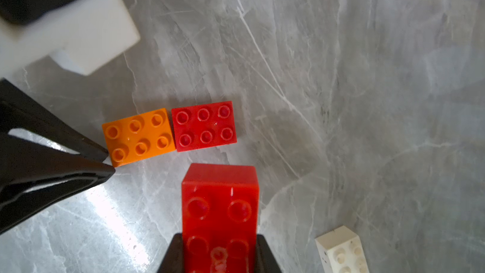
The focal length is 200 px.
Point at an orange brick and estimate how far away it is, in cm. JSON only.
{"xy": [137, 136], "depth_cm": 15.2}
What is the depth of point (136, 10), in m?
0.169
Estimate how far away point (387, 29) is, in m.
0.197
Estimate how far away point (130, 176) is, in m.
0.171
